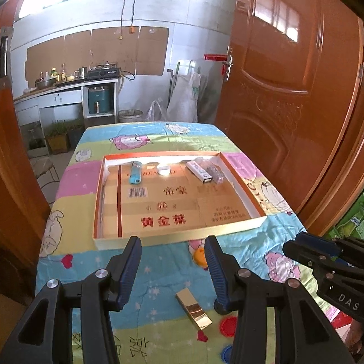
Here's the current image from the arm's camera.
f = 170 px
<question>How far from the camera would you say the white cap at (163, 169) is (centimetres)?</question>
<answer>The camera is 40.5 centimetres from the white cap at (163, 169).</answer>
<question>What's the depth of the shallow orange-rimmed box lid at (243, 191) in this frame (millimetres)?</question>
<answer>Around 362 millimetres.</answer>
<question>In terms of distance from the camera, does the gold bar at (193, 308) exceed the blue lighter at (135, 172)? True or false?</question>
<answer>false</answer>
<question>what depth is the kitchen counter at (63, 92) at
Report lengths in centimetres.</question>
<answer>Depth: 115.8 centimetres.</answer>
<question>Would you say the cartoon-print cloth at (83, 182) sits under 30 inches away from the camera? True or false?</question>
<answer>true</answer>
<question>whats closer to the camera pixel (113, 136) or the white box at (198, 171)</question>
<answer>The white box at (198, 171) is closer to the camera.</answer>
